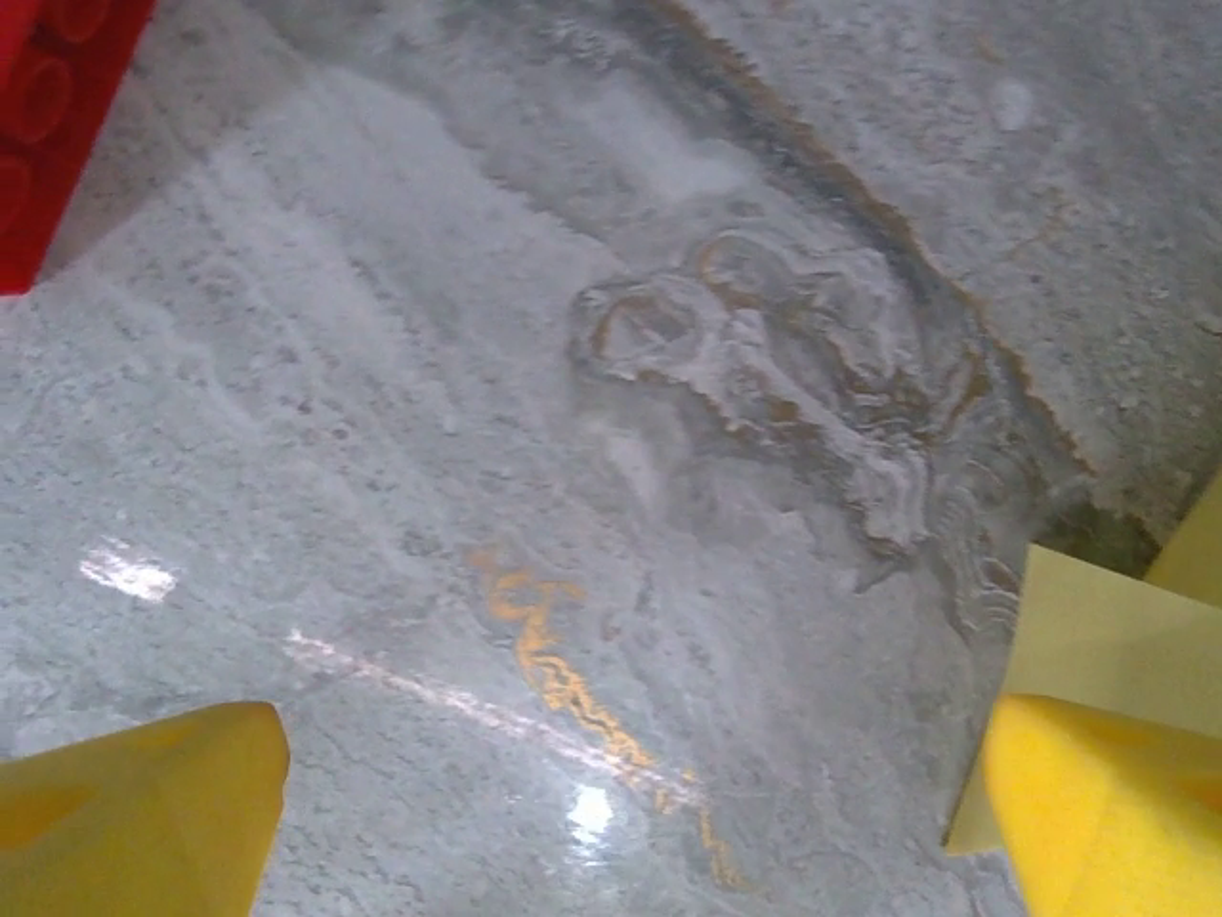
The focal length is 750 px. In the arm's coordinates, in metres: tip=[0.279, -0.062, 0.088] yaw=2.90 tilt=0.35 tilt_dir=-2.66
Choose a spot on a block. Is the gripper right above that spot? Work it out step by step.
Block: at (65, 48)
Going straight down, the gripper lands at: (539, 551)
Error right in the picture ≈ -0.071 m
Error up in the picture ≈ 0.092 m
Picture right, in the arm's axes = (cos(yaw), sin(yaw)) = (cos(2.90), sin(2.90)) = (-0.971, 0.239)
Picture up, in the arm's axes = (-sin(yaw), cos(yaw)) = (-0.239, -0.971)
Move = error right × picture right + error up × picture up = -0.071 × (-0.971, 0.239) + 0.092 × (-0.239, -0.971) = (0.047, -0.106) m
Goal = tip + move = (0.279, -0.062) + (0.047, -0.106) = (0.326, -0.168) m
Length of the move = √(0.047² + (-0.106)²) = 0.116 m
Lined up (within 0.02 m)? 0.116 ≥ 0.02, so no
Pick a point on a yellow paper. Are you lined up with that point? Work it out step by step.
Yellow paper: at (1079, 640)
Going straight down, the gripper lands at: (539, 551)
Error right in the picture ≈ 0.130 m
Error up in the picture ≈ -0.030 m
Picture right, in the arm's axes = (cos(yaw), sin(yaw)) = (cos(2.90), sin(2.90)) = (-0.971, 0.239)
Picture up, in the arm's axes = (-sin(yaw), cos(yaw)) = (-0.239, -0.971)
Move = error right × picture right + error up × picture up = 0.130 × (-0.971, 0.239) + (-0.030) × (-0.239, -0.971) = (-0.119, 0.060) m
Goal = tip + move = (0.279, -0.062) + (-0.119, 0.060) = (0.160, -0.002) m
Length of the move = √((-0.119)² + 0.060²) = 0.133 m
Lined up (within 0.02 m)? 0.133 ≥ 0.02, so no
